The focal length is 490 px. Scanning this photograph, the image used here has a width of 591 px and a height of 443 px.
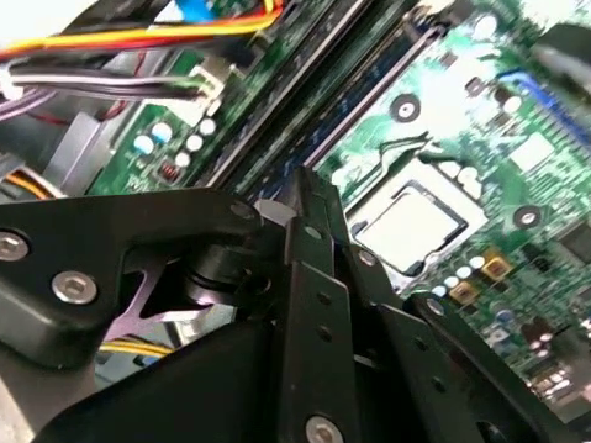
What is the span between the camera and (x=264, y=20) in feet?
0.480

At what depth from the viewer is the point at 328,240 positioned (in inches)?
5.01

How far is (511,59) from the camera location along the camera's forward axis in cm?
18.2

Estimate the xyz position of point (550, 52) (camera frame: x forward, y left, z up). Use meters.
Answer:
(0.145, -0.074, 0.049)

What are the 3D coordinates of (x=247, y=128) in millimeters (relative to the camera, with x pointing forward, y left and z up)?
(179, 18, 34)

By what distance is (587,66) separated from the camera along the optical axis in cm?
12.7

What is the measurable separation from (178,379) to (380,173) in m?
0.151

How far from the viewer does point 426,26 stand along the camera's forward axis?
0.154 m

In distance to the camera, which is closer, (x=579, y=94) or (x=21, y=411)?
(x=21, y=411)

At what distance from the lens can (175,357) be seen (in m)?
0.075

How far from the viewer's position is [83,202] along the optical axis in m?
0.092

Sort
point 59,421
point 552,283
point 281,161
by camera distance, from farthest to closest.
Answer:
point 552,283 → point 281,161 → point 59,421

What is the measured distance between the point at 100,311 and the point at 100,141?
15.7 cm

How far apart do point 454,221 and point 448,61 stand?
6.7cm

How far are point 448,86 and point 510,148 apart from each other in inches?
1.49

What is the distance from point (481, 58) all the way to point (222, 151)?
0.102m

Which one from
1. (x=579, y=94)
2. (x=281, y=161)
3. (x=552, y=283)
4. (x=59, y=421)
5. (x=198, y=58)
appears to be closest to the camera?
(x=59, y=421)

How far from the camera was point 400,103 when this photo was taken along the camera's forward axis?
0.626 feet

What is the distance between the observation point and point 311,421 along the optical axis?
66 millimetres

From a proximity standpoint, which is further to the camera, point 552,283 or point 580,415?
point 552,283

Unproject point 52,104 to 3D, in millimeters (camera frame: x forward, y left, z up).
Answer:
(208, 106, 51)

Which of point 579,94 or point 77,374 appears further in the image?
point 579,94

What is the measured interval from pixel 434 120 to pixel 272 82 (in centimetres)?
6.6
